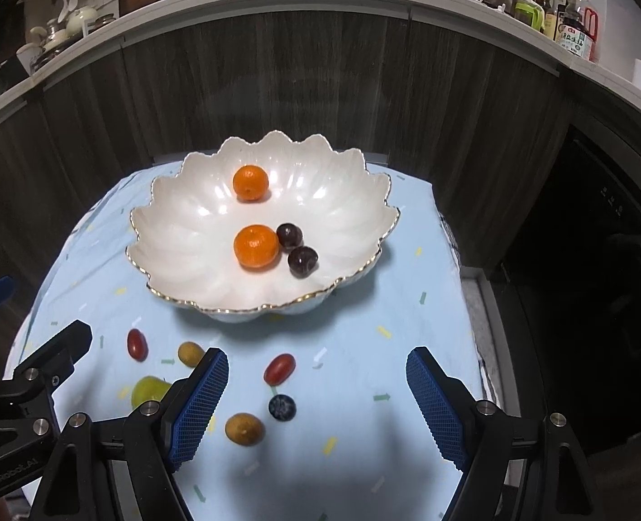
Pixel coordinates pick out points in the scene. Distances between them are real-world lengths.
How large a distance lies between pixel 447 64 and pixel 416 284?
0.449 meters

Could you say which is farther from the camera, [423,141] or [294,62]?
[423,141]

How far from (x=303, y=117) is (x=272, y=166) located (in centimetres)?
22.9

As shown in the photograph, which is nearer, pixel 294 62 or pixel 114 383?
pixel 114 383

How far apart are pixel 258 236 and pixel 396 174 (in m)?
0.254

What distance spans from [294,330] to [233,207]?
7.73 inches

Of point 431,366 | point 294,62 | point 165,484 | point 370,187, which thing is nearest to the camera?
point 165,484

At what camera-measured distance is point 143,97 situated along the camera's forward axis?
468 mm

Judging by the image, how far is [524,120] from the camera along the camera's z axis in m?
0.445

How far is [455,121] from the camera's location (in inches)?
19.39

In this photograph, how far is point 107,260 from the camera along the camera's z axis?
0.295 meters

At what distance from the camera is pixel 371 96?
18.98 inches

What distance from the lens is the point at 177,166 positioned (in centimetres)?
44.9

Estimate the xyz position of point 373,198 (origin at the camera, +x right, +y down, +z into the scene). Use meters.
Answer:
(0.060, -0.070, 0.307)

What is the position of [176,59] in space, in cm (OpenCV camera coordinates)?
(-29.5, -42.5, 40.9)

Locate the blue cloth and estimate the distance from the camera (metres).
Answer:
(358,371), 0.222 metres

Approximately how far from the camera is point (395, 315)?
258 mm

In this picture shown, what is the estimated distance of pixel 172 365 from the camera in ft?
0.718
